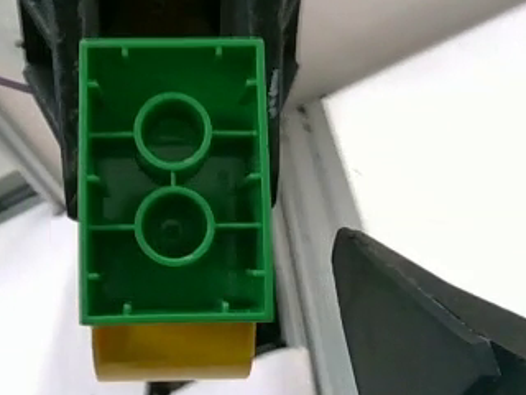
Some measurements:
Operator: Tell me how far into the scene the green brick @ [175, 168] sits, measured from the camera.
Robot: About 11.0 cm.
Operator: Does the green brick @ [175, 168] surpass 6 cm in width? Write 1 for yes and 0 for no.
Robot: 0
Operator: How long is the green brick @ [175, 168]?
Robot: About 4.9 cm.
